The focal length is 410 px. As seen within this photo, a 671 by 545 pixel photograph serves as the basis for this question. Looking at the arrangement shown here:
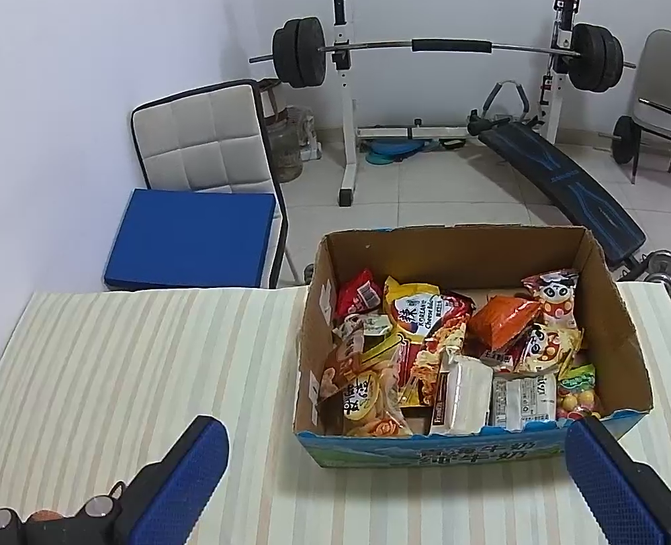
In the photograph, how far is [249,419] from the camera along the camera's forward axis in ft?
1.47

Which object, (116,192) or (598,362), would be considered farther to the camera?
(116,192)

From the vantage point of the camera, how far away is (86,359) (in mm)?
548

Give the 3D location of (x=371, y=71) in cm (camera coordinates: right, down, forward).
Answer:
(14.6, -96.3, 180.5)

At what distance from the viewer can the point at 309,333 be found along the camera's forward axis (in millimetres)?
407

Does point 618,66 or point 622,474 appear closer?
point 622,474

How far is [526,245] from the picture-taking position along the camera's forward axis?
1.456ft

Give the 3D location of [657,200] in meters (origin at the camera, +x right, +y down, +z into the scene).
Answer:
(1.450, -0.362, 1.447)

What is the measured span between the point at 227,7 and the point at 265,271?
4.265 feet

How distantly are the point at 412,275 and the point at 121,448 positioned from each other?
1.422ft

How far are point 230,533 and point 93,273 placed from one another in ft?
2.55

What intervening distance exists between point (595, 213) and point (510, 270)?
3.664ft

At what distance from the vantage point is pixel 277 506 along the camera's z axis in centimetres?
37.2

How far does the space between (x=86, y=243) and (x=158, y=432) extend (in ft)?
2.07

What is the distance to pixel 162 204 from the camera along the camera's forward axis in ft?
3.48

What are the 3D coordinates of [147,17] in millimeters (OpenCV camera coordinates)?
(-600, -774, 986)

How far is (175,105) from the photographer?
3.246ft

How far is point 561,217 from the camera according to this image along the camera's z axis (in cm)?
149.3

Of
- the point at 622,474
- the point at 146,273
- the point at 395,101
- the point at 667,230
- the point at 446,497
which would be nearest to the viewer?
the point at 622,474

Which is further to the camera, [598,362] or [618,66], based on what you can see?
[618,66]

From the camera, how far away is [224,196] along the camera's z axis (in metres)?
1.09

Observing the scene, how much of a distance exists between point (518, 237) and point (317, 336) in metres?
0.25

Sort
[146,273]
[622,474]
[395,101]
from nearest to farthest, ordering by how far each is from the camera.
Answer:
[622,474]
[146,273]
[395,101]
